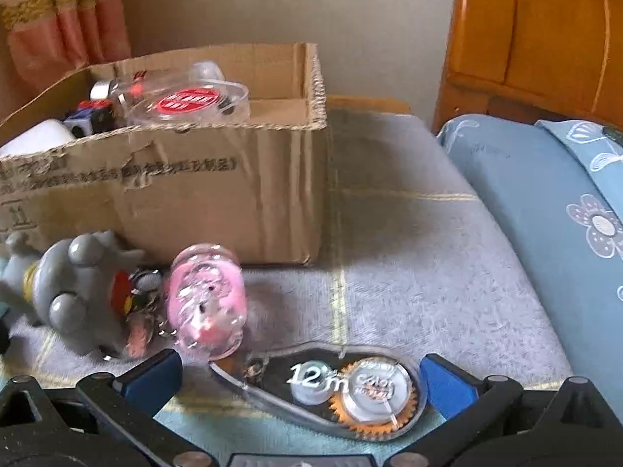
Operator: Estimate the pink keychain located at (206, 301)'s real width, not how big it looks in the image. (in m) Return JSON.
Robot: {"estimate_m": 0.033}
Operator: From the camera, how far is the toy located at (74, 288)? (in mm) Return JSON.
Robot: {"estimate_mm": 133}
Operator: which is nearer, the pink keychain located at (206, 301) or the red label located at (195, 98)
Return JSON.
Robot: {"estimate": "pink keychain"}
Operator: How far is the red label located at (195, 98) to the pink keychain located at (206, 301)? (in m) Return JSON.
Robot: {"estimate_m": 0.151}
